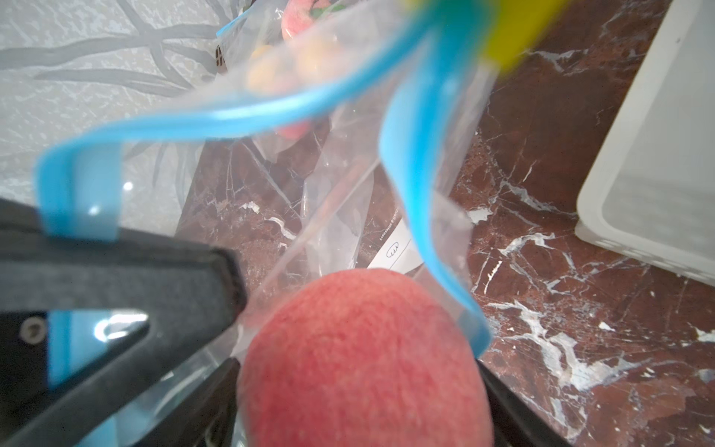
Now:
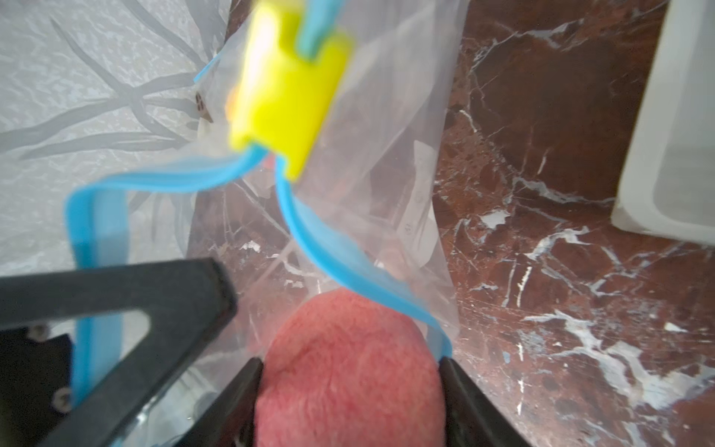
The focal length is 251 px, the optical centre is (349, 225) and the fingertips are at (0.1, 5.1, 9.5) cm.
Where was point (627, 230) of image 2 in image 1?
[586, 241]
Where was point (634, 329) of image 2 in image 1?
[575, 324]
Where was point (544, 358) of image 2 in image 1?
[497, 339]
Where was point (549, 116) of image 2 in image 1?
[542, 132]
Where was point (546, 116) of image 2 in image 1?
[539, 131]
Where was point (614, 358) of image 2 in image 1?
[554, 346]
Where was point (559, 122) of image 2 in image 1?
[549, 139]
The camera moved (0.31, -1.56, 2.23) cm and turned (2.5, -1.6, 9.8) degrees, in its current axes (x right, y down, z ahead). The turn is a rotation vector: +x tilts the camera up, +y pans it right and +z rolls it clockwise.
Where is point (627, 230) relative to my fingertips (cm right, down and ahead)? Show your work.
Same point in image 1: (586, 241)
Lens distortion: small
Corrected for the turn = (586, 241) rotated by (-2.5, 1.6, -9.8) degrees = (600, 210)
Shift in x = 600 - 627 = -27 px
Pixels from centre = 600 - 349 = 251 px
Depth = (focal length × move right - pixels from centre × move ahead) / shift = (251 × 0.31 - 251 × 2.23) / (-27) = (77.81 - 559.73) / (-27) = -481.92 / (-27) = 17.8 cm
Right of the camera = (x - centre x) × depth / focal length = (627 - 349) × 17.8 / 251 = 19.7 cm
Down from the camera = (y - centre y) × depth / focal length = (230 - 225) × 17.8 / 251 = 0.4 cm
Offset = (right, down, depth) - fingertips = (19.7, 0.4, 17.8) - (0.1, 5.1, 9.5) = (19.6, -4.7, 8.3) cm
Between the fingers? no
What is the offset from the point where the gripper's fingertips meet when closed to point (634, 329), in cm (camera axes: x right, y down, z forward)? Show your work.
Same point in image 1: (575, 324)
Lens distortion: small
Corrected for the turn = (575, 324) rotated by (-2.5, 1.6, -9.8) degrees = (607, 297)
Shift in y = 297 - 329 = -32 px
Pixels from centre = 297 - 225 = 72 px
Depth = (focal length × move down - pixels from centre × move ahead) / shift = (251 × (-1.56) - 72 × 2.23) / (-32) = (-391.56 - 160.56) / (-32) = -552.12 / (-32) = 17.3 cm
Right of the camera ≈ 19.8 cm
Down from the camera ≈ 6.7 cm
Offset = (right, down, depth) - fingertips = (19.8, 6.7, 17.3) - (0.1, 5.1, 9.5) = (19.7, 1.6, 7.8) cm
Between the fingers? no
